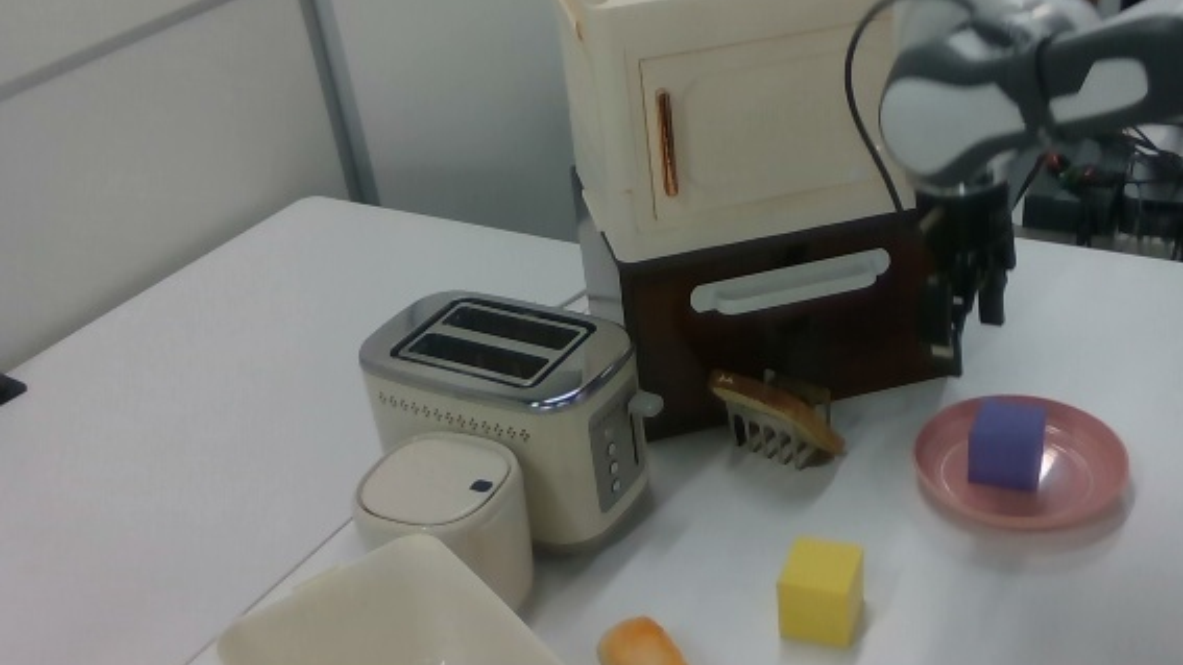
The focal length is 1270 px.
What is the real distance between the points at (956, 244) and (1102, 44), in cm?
30.9
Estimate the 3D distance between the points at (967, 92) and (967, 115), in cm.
1.5
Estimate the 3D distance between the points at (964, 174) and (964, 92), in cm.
6.5
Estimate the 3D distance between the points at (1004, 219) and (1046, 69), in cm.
27.4
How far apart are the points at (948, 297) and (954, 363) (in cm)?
7.4
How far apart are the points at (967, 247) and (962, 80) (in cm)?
23.3
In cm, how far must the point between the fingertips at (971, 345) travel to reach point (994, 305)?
4.7
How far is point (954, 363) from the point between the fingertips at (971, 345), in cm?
5.2
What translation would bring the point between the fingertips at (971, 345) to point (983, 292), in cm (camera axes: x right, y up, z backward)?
1.5, 4.7, -1.7
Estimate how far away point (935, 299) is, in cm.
103.7
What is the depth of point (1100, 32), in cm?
75.0
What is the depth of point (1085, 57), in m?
0.75
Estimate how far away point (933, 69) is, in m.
0.85
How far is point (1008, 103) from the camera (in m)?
0.81
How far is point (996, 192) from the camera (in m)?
1.02
